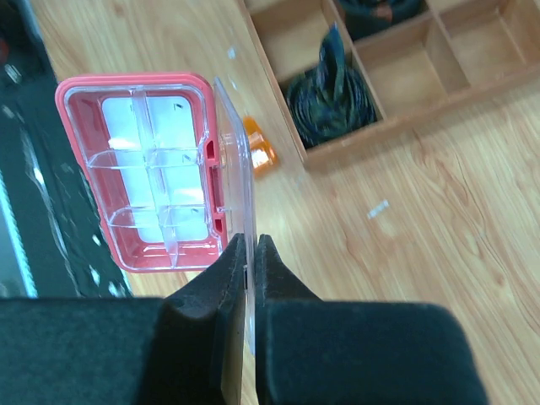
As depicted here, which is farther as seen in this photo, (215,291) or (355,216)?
(355,216)

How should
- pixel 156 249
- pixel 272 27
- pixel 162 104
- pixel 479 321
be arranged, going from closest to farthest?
pixel 162 104, pixel 156 249, pixel 479 321, pixel 272 27

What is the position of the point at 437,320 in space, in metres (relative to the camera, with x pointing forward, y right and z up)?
(0.033, 0.017, -0.012)

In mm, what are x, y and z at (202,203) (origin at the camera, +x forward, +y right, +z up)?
(177, -35, -2)

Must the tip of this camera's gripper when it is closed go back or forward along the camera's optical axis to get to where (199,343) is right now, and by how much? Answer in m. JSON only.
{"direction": "back", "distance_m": 0.100}

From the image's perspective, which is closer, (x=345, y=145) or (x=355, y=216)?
(x=345, y=145)

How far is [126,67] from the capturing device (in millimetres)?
419

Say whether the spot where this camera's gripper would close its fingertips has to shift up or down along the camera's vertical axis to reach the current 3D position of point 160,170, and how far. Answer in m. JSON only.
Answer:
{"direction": "up", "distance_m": 0.035}

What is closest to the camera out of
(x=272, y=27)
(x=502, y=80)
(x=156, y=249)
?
(x=156, y=249)

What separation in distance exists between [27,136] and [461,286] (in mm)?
549

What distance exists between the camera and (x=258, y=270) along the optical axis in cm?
10.2

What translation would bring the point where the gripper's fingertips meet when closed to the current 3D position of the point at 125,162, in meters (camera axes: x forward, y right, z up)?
(0.011, -0.063, 0.038)

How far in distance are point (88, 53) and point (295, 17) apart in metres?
0.276

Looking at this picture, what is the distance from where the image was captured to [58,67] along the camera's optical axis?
0.436 m

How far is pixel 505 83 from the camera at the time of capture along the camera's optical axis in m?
0.304

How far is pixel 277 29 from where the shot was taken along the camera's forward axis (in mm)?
383

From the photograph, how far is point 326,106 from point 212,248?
0.180 m

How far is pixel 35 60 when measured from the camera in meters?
0.436

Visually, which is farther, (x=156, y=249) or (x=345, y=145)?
(x=345, y=145)

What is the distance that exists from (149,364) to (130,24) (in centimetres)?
49.0

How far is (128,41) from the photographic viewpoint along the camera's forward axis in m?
0.423

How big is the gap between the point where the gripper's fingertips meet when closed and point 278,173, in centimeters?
22.8

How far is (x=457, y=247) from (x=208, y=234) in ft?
0.884

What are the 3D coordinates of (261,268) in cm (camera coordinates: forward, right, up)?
(10.3, -0.2, -2.1)

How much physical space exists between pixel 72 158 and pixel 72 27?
183mm

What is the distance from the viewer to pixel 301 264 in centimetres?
35.5

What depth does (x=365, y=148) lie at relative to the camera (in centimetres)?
35.8
